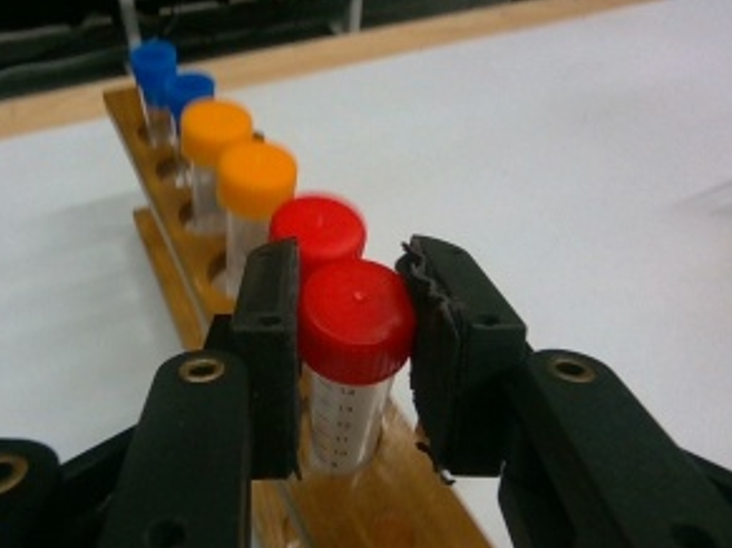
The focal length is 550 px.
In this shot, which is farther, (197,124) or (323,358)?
(197,124)

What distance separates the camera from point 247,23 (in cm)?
196.9

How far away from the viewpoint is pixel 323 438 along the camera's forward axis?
4.12 inches

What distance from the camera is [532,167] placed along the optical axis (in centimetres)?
37.8

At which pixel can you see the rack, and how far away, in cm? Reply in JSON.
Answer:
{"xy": [373, 519], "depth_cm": 12.4}

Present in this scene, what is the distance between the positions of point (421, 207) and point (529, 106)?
6.40 inches

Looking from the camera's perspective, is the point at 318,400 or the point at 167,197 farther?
the point at 167,197

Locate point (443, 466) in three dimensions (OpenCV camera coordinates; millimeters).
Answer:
(11, 29, 83)

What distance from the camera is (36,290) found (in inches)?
10.27

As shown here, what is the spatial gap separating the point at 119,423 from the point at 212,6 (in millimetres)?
2178

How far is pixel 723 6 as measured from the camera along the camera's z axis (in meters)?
0.623

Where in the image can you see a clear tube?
(340, 418)

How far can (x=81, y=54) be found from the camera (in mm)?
1731

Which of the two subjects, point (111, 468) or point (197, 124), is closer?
point (111, 468)

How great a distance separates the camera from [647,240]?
33.5 cm

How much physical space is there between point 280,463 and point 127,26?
1.754 m

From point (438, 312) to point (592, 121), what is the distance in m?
0.399

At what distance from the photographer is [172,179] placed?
0.198 m

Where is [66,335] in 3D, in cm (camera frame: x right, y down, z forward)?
(-14.1, 2.9, 24.4)
